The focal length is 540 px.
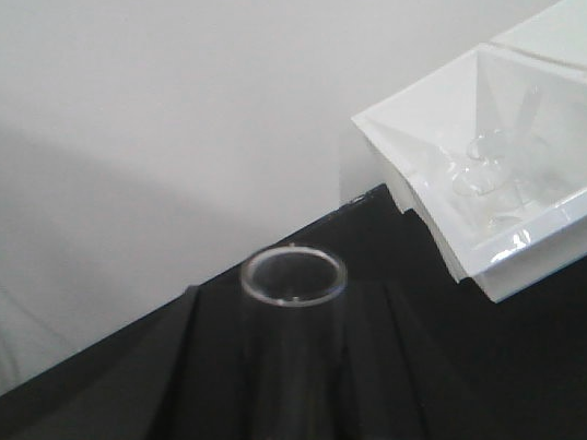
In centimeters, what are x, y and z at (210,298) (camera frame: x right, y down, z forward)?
(-1.6, 1.5, 10.6)

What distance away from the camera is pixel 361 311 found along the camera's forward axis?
0.331ft

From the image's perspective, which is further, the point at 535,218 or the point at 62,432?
the point at 535,218

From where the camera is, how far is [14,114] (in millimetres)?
563

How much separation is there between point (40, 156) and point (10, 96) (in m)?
0.069

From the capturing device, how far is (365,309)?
10.2cm

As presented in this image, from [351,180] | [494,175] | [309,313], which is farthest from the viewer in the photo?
[351,180]

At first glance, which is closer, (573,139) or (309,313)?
(309,313)

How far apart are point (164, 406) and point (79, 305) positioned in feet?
2.119

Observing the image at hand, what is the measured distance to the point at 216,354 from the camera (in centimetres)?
9.1

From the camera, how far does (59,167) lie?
593 mm

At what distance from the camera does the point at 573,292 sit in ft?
1.289

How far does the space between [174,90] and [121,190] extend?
0.132m

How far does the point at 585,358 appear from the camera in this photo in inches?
13.73

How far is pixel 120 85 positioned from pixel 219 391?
0.540 metres

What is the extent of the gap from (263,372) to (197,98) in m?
0.528

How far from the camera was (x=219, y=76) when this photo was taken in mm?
575

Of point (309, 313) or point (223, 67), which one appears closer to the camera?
point (309, 313)

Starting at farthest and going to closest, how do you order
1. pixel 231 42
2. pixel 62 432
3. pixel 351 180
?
pixel 351 180 > pixel 231 42 > pixel 62 432

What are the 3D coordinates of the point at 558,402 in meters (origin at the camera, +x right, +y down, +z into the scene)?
(0.160, 0.110, 0.336)

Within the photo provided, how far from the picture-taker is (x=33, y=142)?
57.8 cm

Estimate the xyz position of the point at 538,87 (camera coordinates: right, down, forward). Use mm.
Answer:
(205, -111, 447)

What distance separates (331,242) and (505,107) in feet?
0.754
